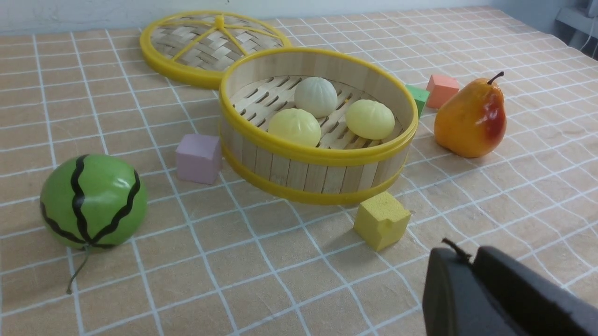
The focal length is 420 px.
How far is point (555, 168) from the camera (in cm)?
55.7
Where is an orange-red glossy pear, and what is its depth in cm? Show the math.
Position in the image: (470, 122)
Edge pixels: (468, 84), (471, 158)
Span in the image = sqrt((471 - 468)^2 + (158 - 84)^2) = 74 px
True span ≈ 8.9 cm
Depth = focal length * true span / span in the image = 420 * 8.9 / 74 = 50.5 cm
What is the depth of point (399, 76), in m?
0.70
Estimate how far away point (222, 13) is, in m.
0.69
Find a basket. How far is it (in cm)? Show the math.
Position in the image: (337, 173)
Edge pixels: (222, 115), (412, 138)
Span in the image = sqrt((412 - 222)^2 + (138 - 115)^2) = 191 px
True span ≈ 19.7 cm
Depth = focal length * true span / span in the image = 420 * 19.7 / 191 = 43.3 cm
